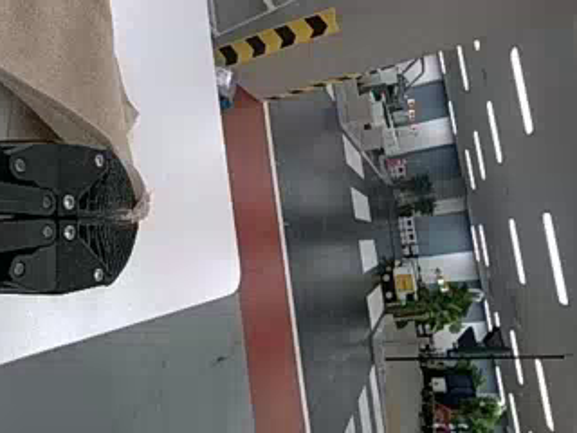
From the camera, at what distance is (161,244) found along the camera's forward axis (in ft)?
1.406

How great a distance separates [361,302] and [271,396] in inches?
145.96

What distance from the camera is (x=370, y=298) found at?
6791mm

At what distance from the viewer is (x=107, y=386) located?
129.2 centimetres

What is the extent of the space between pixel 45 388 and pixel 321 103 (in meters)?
5.113

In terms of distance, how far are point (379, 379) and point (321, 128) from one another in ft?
12.958

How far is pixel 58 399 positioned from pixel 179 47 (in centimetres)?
110.8

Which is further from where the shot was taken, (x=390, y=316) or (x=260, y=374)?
(x=390, y=316)

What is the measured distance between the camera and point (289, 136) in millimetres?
3879

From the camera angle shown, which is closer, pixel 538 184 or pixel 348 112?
pixel 538 184

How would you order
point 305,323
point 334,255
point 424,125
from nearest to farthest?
point 305,323 → point 334,255 → point 424,125

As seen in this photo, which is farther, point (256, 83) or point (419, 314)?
point (419, 314)

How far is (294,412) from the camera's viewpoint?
2.905 m

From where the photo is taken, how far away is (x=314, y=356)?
11.671 ft

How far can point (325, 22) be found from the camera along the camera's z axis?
220.5 centimetres

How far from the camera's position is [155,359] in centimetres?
154.4

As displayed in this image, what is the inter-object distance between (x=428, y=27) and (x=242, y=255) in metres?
1.784

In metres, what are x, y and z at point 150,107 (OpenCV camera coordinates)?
(-0.162, -0.128, 0.450)

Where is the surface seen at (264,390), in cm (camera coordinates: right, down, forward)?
(-15.8, 110.7, 248.2)

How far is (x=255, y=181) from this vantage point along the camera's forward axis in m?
2.856

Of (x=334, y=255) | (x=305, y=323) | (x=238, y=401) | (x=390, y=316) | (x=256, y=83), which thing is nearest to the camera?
(x=238, y=401)

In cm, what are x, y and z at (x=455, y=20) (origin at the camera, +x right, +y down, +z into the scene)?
(98.5, -116.1, 234.8)

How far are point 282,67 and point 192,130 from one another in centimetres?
226.6
